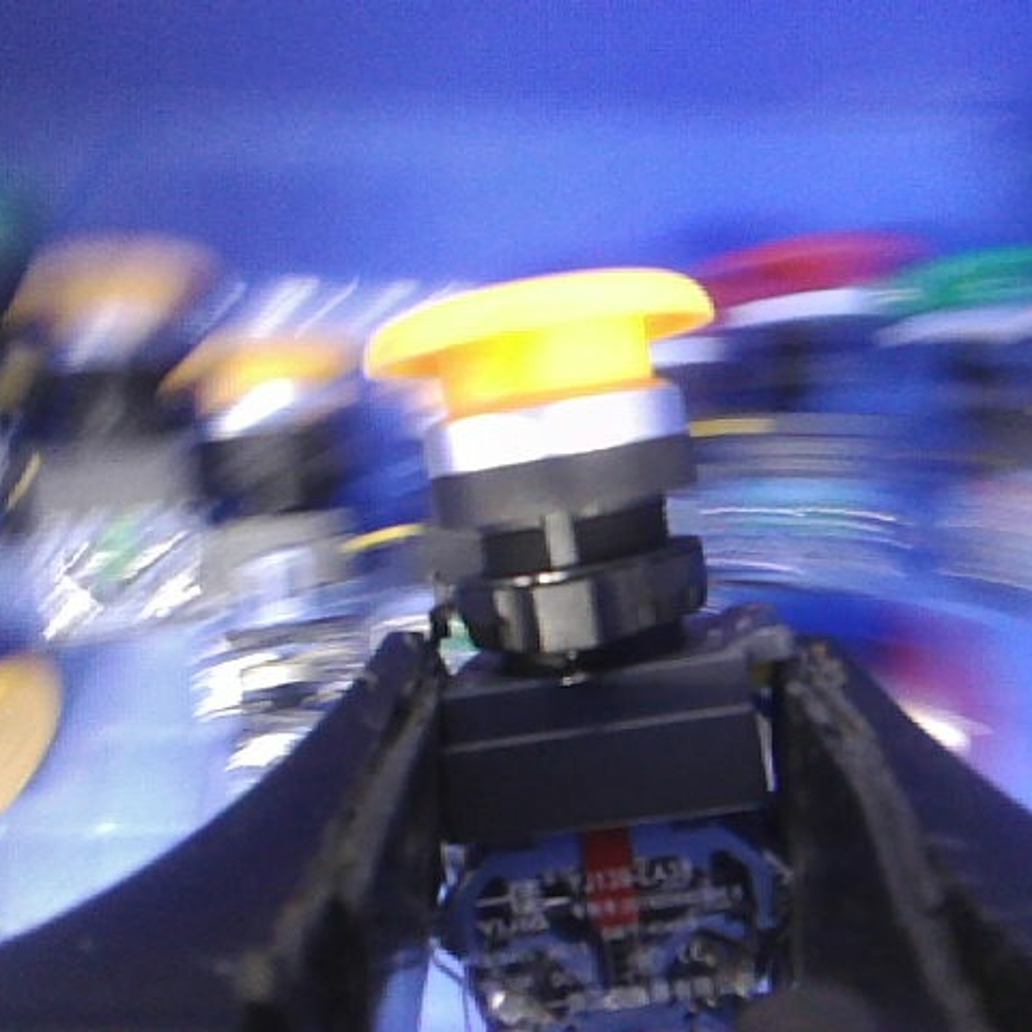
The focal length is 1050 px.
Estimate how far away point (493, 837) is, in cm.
9.9
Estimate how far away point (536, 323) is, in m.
0.095
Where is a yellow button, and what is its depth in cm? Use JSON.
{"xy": [525, 342], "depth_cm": 9.8}
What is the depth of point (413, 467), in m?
0.258
